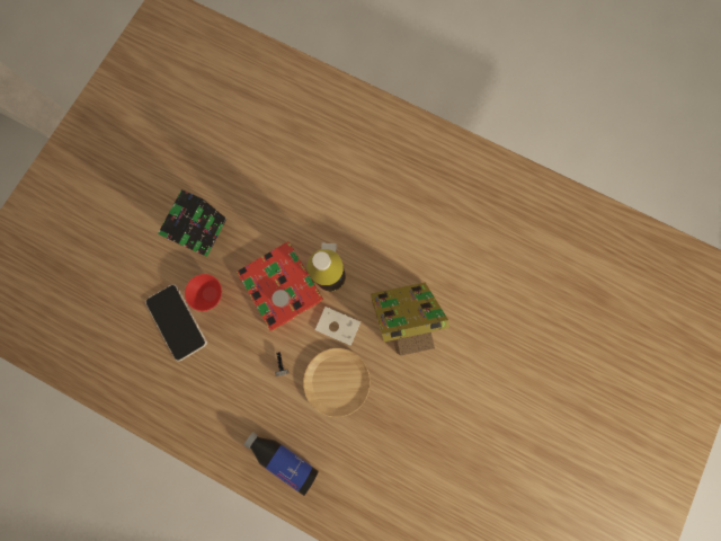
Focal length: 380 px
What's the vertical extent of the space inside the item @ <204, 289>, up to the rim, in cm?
3.5 cm.
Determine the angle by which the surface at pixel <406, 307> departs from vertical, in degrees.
33°.
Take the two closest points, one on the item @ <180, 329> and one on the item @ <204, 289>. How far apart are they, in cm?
2.9 cm.
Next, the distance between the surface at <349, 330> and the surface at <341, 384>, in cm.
11.7 cm.
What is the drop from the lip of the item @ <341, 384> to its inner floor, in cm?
1.1 cm.
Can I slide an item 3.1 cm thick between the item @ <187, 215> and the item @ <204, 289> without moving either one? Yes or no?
Yes.
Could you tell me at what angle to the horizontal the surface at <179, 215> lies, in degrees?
0°.
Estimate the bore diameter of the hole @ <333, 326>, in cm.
2.3 cm.
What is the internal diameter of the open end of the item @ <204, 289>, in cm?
7.6 cm.
